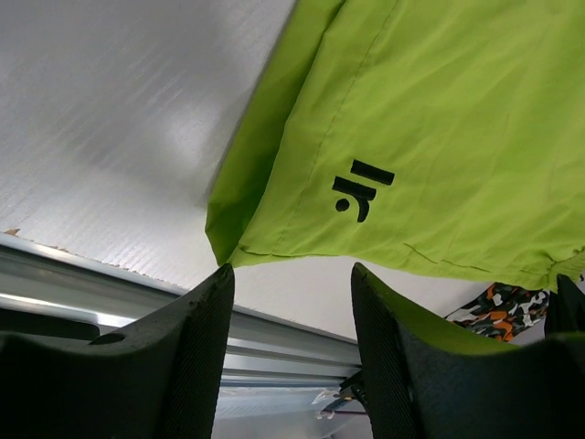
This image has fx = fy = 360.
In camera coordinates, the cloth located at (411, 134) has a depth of 16.3 centimetres.
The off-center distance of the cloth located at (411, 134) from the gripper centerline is 5.7 centimetres to the right.
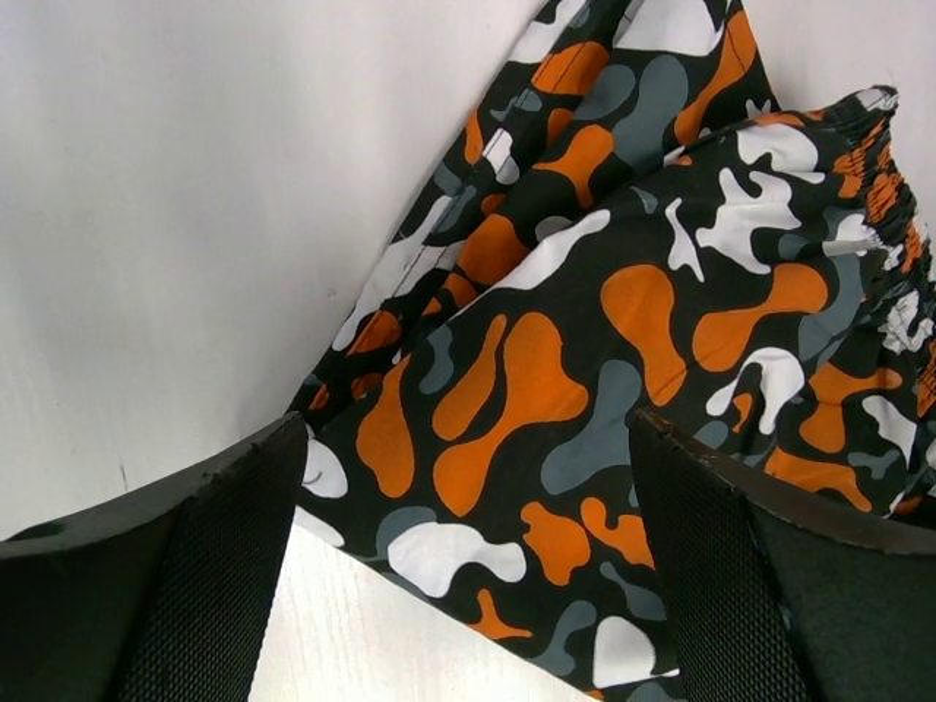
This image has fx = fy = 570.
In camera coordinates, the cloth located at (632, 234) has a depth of 18.9 centimetres.
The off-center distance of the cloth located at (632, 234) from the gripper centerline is 5.7 centimetres to the right.
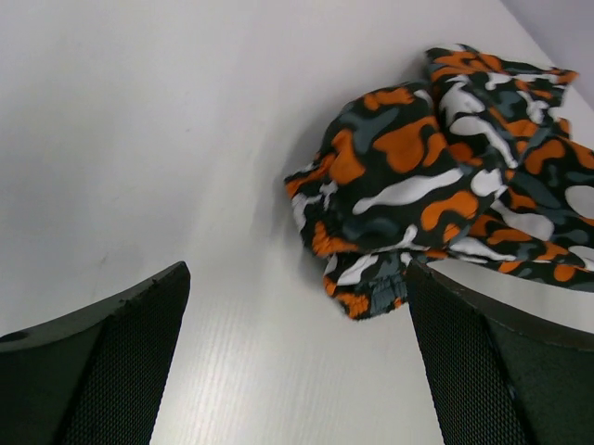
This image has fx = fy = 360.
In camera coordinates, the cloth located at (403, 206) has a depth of 22.5 centimetres.
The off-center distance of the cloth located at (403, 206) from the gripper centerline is 6.6 centimetres to the right.
